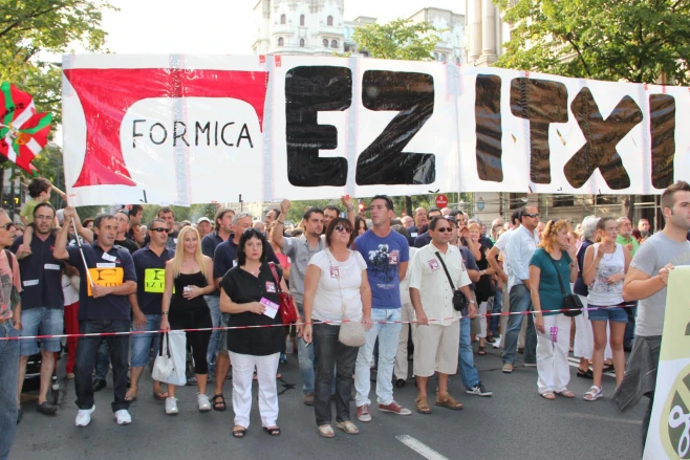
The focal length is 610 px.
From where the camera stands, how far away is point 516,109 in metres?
6.40

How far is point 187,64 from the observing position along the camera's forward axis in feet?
17.8

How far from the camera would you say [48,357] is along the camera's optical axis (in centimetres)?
616

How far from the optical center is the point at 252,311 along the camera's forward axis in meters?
5.46

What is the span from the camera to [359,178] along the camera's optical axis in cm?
586

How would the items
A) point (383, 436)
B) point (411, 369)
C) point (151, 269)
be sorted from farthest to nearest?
point (411, 369) > point (151, 269) > point (383, 436)

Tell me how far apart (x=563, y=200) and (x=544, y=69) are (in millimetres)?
9704

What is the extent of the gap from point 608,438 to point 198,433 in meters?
3.62

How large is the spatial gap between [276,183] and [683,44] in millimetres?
15981

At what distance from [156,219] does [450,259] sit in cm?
332

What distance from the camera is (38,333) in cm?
606

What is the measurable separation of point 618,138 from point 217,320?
5.02 m

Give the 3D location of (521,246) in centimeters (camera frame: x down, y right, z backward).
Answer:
(22, 231, -804)

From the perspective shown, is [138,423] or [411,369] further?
[411,369]

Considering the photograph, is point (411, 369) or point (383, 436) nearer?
point (383, 436)

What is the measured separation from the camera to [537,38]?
2044 centimetres

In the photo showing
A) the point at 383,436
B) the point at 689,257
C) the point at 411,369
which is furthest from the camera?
the point at 411,369

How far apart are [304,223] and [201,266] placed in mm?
1309

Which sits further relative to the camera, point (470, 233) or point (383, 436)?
point (470, 233)

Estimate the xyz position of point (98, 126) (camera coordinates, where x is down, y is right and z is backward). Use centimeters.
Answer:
(-88, -211, -522)

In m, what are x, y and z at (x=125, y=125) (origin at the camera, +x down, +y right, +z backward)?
(-0.90, -1.89, -5.26)

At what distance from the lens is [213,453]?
16.3 ft

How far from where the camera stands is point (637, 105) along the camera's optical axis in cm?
691
